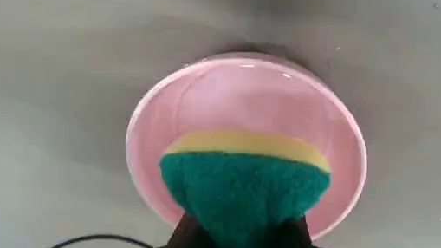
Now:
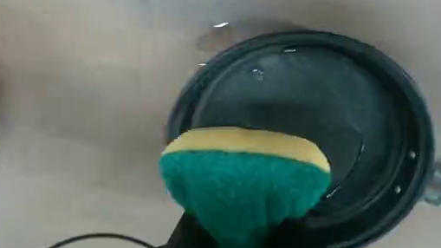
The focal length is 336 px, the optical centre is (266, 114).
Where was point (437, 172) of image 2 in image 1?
out of view
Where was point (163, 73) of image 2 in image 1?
out of view
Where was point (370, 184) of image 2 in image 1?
out of view
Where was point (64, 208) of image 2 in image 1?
[353, 246]
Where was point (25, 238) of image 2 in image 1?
out of view
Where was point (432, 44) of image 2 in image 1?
out of view
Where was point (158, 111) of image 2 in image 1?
out of view
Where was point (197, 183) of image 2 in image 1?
moved
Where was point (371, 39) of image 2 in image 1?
out of view
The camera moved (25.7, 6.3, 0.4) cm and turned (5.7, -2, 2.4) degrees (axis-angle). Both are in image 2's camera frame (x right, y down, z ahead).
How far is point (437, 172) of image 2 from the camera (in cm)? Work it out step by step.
Match in image 1: out of view, so can't triangulate
Depth by eye ≈ 22.7 cm
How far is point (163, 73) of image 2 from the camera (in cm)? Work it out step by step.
Match in image 1: out of view, so can't triangulate
Depth by eye ≈ 21.8 cm
